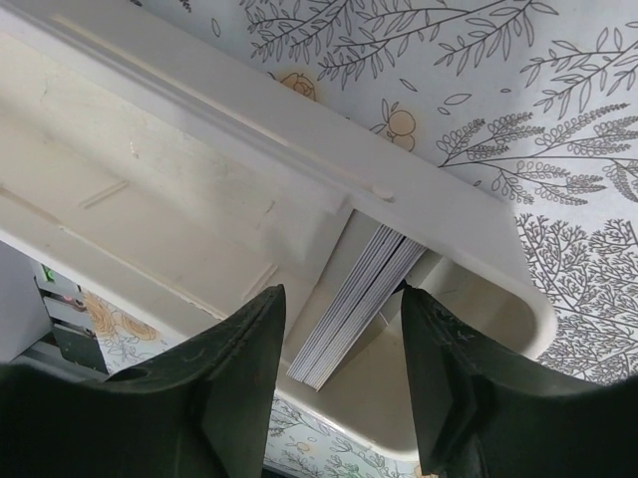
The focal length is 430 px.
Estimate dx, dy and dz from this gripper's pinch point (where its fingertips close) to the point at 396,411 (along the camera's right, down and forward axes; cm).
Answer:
(2.2, 5.0, 2.1)

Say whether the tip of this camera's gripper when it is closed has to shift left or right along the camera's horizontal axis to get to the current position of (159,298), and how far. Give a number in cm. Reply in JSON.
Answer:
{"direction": "left", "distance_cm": 7.3}

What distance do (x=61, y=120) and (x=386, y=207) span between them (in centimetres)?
16.8

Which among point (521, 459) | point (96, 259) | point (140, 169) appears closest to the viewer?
point (521, 459)

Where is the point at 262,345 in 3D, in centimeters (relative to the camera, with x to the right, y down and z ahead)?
(-1.4, 2.7, 10.8)

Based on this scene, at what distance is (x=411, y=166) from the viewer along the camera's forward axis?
15.0cm

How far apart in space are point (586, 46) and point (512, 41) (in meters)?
0.02

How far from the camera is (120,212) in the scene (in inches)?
7.77

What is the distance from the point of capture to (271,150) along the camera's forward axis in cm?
11.5

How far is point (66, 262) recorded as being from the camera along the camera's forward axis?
173 mm

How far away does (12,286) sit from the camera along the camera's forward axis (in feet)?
1.19

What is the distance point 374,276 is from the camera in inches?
5.18

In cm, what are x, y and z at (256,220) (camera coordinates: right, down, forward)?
(-2.7, -0.8, 19.4)

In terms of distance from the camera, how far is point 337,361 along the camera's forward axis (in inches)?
6.25

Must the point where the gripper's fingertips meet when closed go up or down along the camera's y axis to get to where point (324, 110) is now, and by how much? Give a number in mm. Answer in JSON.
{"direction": "up", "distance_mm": 69}

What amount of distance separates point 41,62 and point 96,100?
2.8cm

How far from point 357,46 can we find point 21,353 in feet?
1.35

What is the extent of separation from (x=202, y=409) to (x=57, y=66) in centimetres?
18.3

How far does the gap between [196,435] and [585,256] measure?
0.15 metres

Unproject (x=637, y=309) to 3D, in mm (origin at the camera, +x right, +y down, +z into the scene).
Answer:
(127, 28, 159)

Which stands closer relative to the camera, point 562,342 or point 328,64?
point 328,64

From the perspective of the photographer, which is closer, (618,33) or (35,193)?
(618,33)

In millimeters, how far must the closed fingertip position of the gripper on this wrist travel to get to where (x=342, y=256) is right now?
40

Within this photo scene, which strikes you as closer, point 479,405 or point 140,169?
point 479,405

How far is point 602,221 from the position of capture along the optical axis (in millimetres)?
149

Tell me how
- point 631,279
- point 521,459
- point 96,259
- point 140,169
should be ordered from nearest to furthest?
point 521,459, point 631,279, point 96,259, point 140,169

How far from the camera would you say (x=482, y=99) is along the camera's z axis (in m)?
0.14
